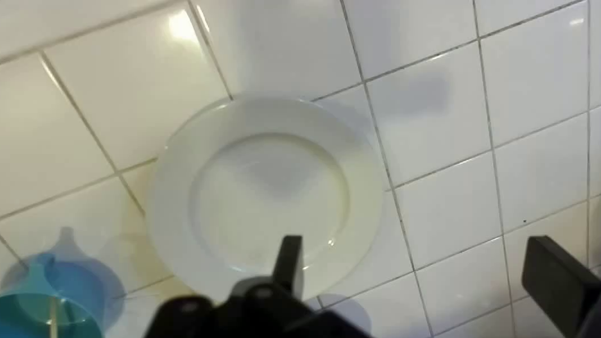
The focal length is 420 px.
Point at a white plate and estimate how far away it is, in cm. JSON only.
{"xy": [267, 176], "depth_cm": 37.4}
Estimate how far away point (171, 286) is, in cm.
40.5
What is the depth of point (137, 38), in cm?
30.9
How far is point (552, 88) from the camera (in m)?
0.41
